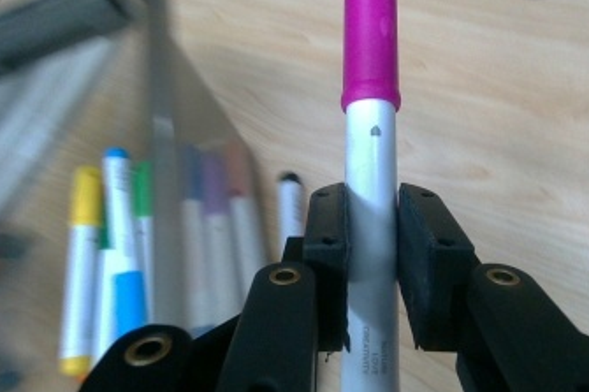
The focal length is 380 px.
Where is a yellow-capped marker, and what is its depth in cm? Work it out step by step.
Position in the image: (76, 336)
Endpoints: (74, 375), (89, 168)
Span in the image = √((89 − 74)² + (375 − 168)²) = 208 px
Physical span ≈ 13.3 cm
Distance = focal length × physical span ÷ span in the image = 380 × 13.3 ÷ 208 = 24.3 cm
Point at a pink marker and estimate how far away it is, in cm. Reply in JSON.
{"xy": [371, 99], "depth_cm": 11.8}
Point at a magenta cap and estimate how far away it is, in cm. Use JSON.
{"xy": [371, 53], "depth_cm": 12.1}
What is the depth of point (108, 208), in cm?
25.4
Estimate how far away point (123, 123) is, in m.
0.318
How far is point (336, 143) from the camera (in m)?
0.262
